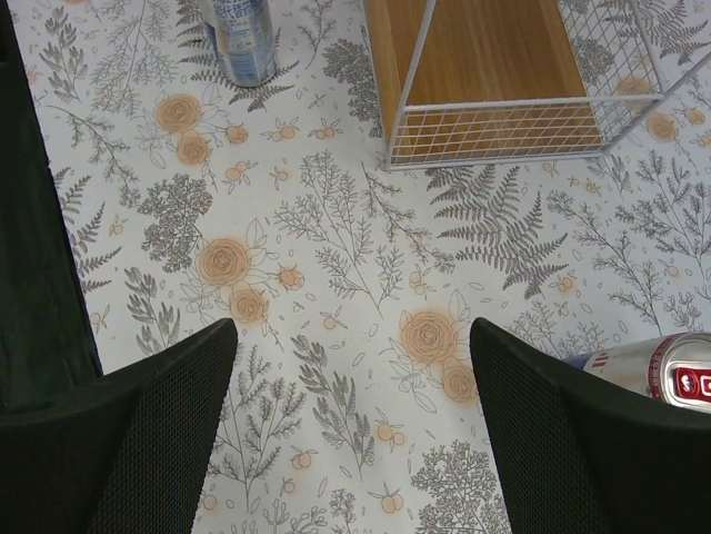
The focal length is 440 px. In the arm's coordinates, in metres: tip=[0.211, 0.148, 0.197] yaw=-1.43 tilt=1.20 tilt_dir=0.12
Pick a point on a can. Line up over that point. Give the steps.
Can: pixel (238, 25)
Where the gripper would land: (341, 377)
Offset right in the picture ≈ -0.084 m
Offset up in the picture ≈ 0.249 m
Picture right, in the arm's axes = (cos(yaw), sin(yaw)) = (cos(-1.43), sin(-1.43)) = (0.140, -0.990)
Picture up, in the arm's axes = (-sin(yaw), cos(yaw)) = (0.990, 0.140)
Move = offset right × picture right + offset up × picture up = -0.084 × (0.140, -0.990) + 0.249 × (0.990, 0.140) = (0.235, 0.118) m
Goal = tip + move = (0.211, 0.148) + (0.235, 0.118) = (0.446, 0.266) m
Length of the move = √(0.235² + 0.118²) = 0.263 m
Already lined up (within 0.02 m)? 0.263 ≥ 0.02, so no
